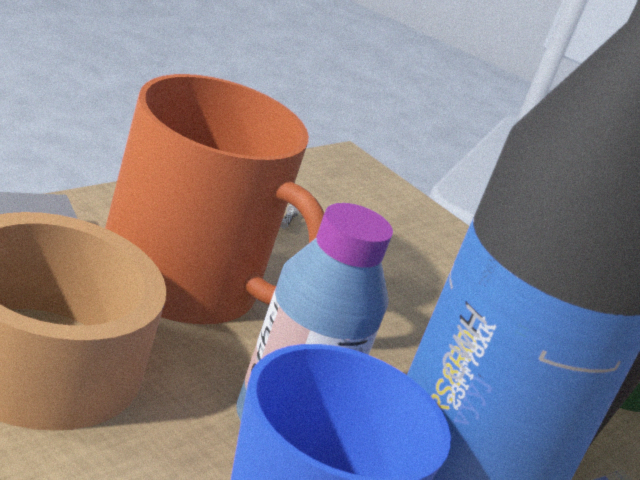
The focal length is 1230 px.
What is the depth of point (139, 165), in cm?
58.3
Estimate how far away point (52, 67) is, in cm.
263.3
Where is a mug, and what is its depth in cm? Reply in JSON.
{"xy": [210, 191], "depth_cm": 57.1}
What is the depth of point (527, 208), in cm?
41.8
